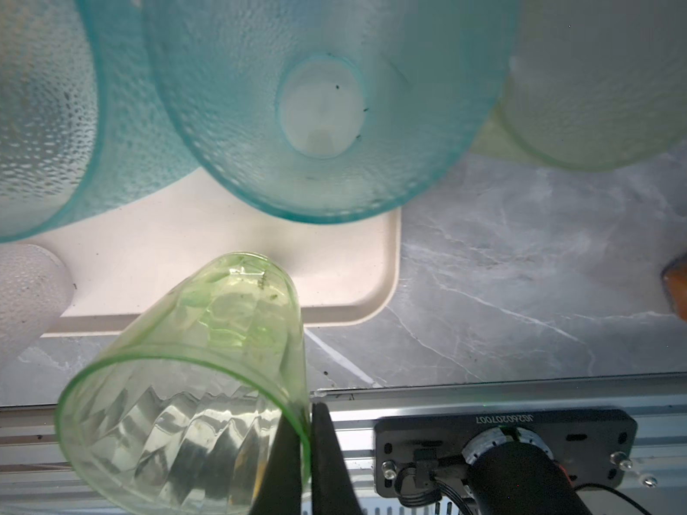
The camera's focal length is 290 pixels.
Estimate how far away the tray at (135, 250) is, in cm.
19.4
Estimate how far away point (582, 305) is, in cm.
20.5
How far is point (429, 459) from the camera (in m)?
0.24
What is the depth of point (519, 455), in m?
0.20
